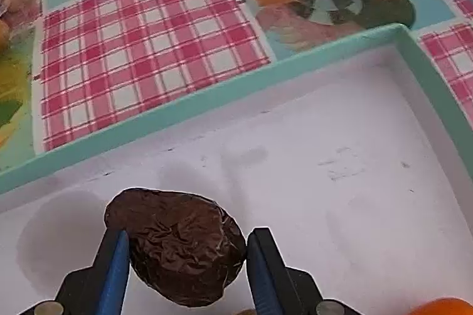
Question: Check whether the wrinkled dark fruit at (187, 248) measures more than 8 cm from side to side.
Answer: no

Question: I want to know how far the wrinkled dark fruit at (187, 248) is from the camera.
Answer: 11.2 cm

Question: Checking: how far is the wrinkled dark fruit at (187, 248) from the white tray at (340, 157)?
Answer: 8.3 cm

